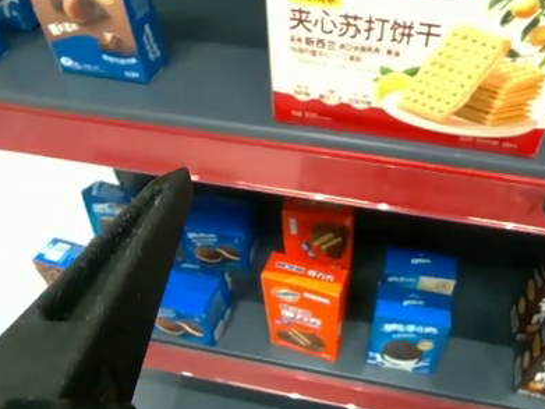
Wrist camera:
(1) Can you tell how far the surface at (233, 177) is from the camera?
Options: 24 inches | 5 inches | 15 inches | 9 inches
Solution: 15 inches
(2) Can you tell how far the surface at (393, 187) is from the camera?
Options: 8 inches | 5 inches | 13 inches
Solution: 13 inches
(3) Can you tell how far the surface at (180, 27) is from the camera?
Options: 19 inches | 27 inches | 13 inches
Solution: 19 inches
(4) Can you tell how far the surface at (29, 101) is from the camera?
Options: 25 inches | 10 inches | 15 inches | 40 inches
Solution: 15 inches
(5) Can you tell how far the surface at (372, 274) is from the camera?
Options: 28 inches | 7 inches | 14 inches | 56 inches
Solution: 28 inches
